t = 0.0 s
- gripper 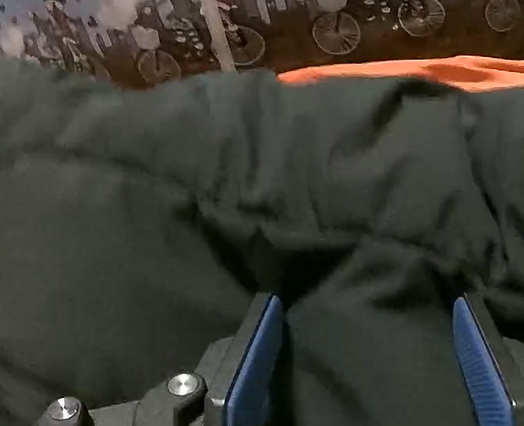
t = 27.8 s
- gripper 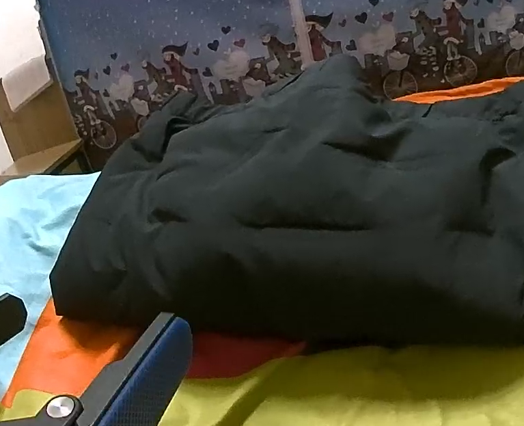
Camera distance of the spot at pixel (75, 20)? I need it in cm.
106.1 cm.

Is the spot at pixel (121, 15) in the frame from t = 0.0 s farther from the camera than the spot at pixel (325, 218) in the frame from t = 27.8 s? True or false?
True.

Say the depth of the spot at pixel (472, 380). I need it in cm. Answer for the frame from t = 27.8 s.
24.0 cm.

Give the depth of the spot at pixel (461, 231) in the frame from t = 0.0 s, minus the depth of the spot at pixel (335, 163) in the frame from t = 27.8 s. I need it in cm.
-17.9 cm.

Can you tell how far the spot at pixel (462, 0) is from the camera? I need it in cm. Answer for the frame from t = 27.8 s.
88.9 cm.

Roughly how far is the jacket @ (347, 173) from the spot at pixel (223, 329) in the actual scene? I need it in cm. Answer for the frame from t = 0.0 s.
5.8 cm.

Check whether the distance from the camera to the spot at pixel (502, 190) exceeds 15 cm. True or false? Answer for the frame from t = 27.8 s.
True.

